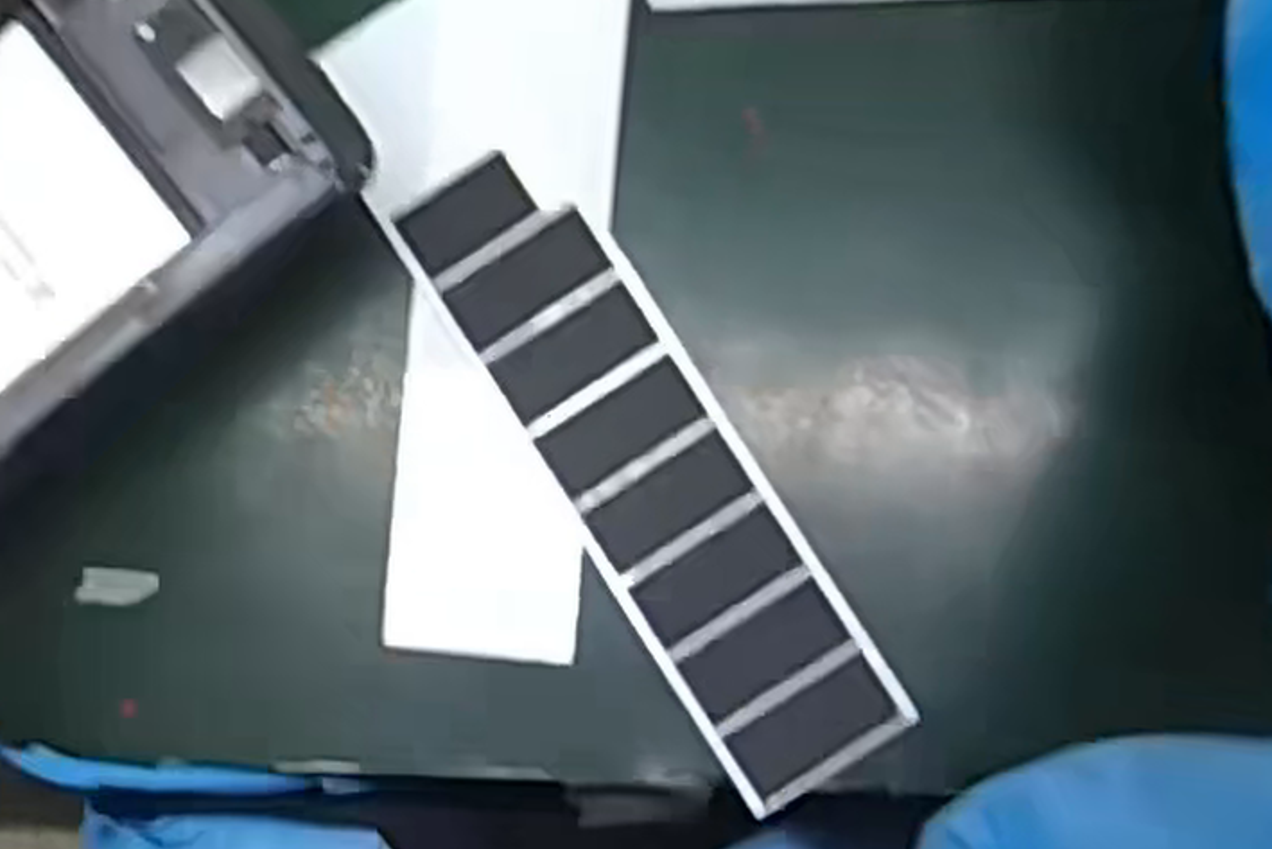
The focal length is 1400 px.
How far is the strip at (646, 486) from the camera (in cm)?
42.9
